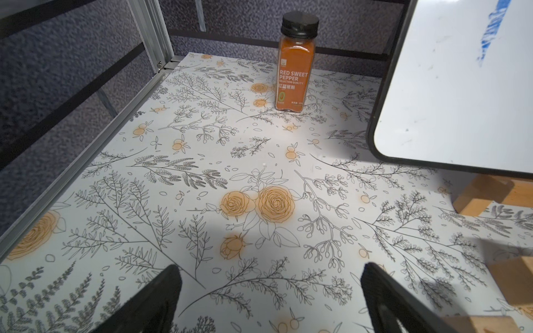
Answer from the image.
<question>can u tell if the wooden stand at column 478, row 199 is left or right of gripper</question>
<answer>Right.</answer>
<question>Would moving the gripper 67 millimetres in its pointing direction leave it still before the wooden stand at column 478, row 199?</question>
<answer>Yes.</answer>
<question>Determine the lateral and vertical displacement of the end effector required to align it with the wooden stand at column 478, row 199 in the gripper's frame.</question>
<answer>205 millimetres right; 23 millimetres down.</answer>
